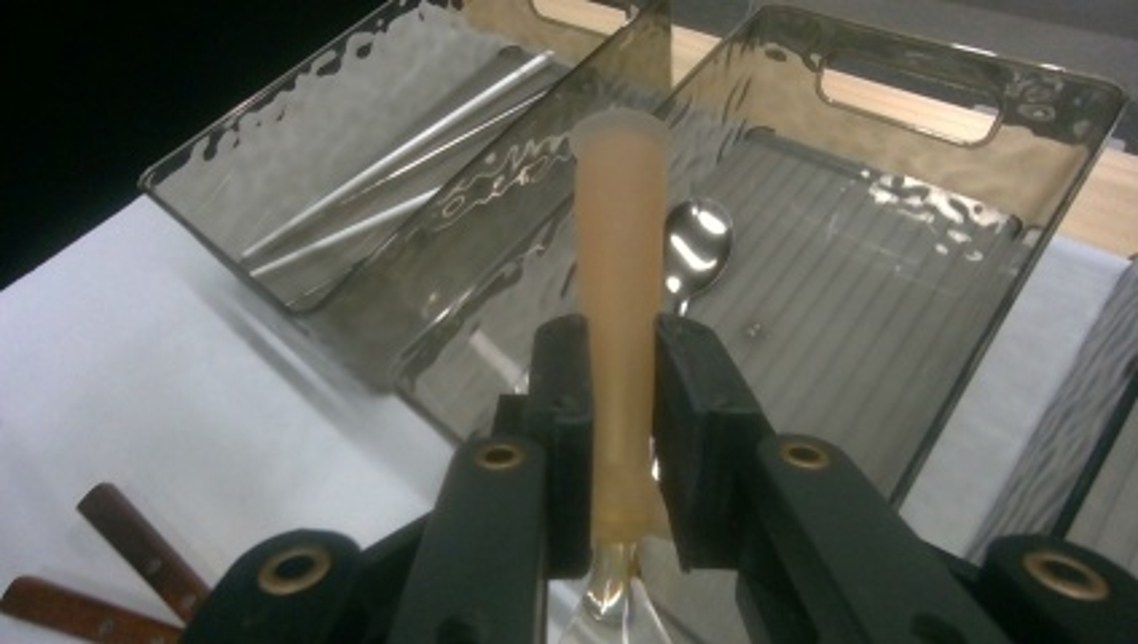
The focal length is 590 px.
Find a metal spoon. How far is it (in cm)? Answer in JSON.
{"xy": [696, 224], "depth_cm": 28.1}
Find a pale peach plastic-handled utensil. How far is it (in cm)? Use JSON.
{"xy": [618, 140], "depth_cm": 9.3}
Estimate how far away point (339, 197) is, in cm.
37.1
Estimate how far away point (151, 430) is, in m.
0.30
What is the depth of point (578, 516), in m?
0.07
